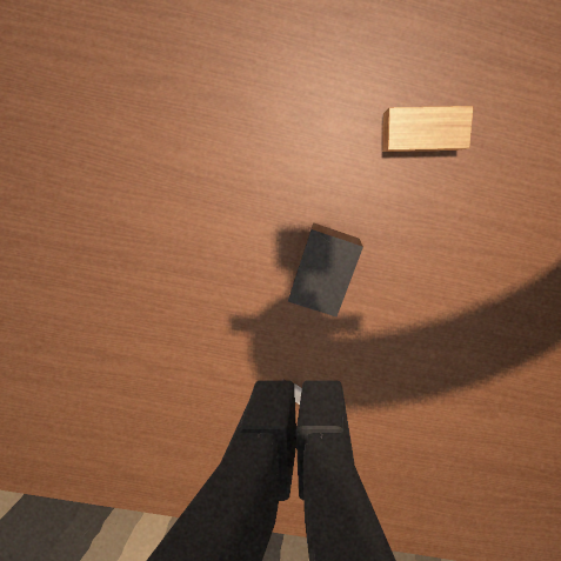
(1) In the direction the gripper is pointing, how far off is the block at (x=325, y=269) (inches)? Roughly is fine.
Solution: Approximately 10in
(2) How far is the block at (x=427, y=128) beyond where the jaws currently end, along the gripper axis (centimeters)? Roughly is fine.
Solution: Approximately 27cm
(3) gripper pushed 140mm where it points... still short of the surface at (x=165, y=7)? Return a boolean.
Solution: True
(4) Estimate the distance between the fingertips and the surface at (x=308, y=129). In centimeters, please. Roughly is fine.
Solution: Approximately 32cm
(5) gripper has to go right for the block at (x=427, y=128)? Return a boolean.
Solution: True
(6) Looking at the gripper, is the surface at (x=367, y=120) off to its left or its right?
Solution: Right
